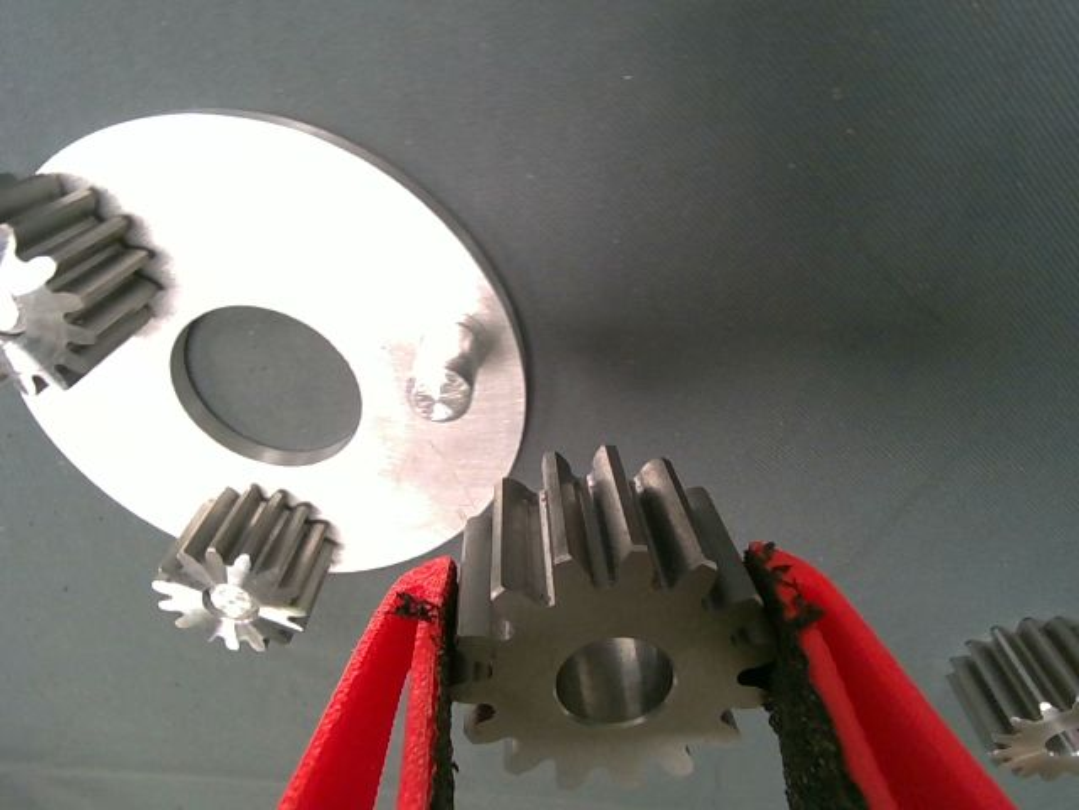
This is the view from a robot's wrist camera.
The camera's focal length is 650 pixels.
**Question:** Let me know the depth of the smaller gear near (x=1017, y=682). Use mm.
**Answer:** ~211 mm.

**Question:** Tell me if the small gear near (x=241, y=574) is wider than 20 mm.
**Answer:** Yes.

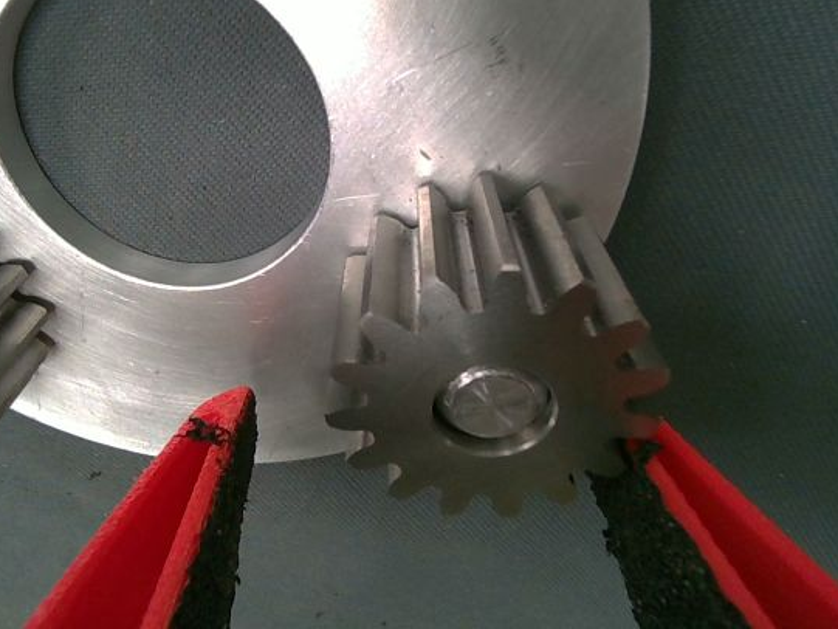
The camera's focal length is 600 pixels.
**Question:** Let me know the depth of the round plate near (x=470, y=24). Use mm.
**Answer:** ~79 mm.

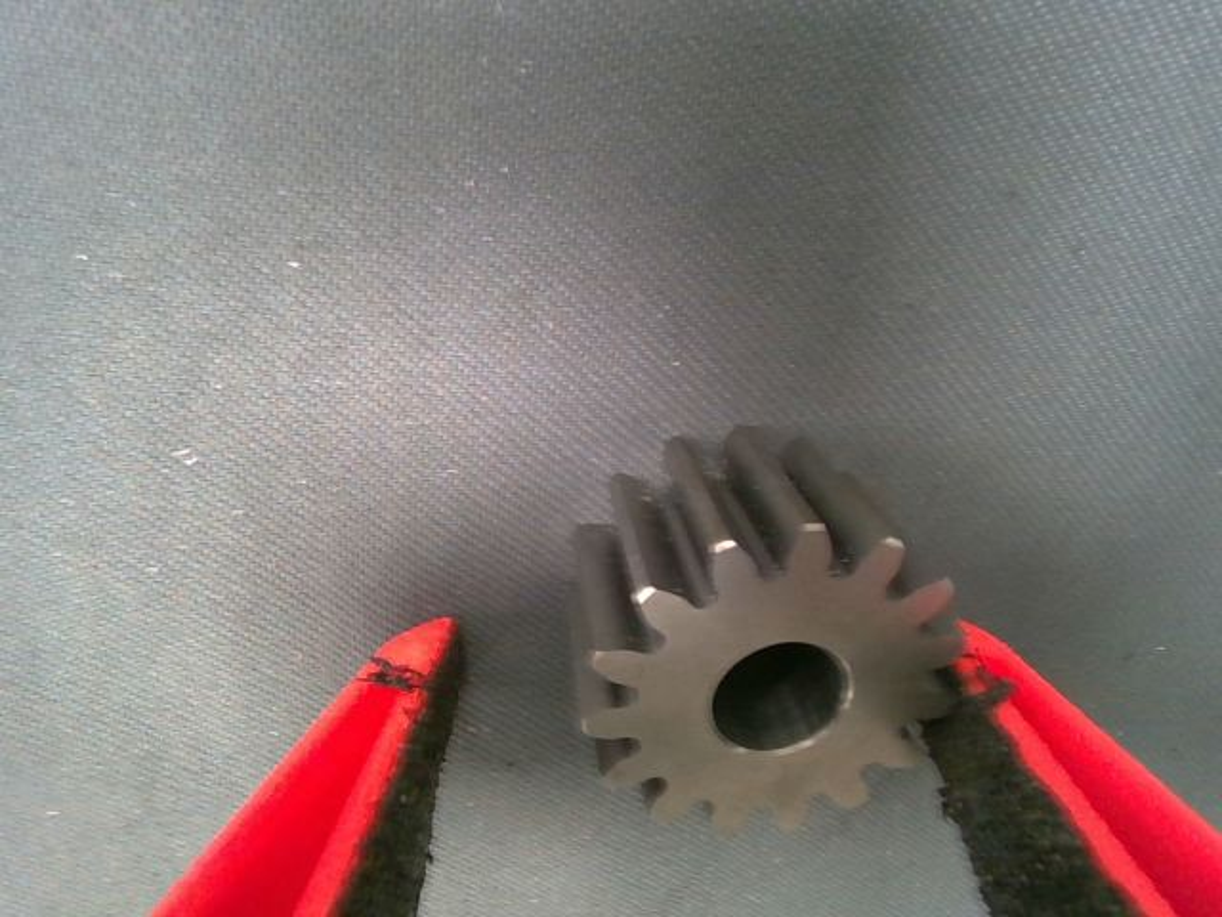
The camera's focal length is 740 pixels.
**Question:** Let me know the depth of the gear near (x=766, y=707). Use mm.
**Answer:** ~83 mm.

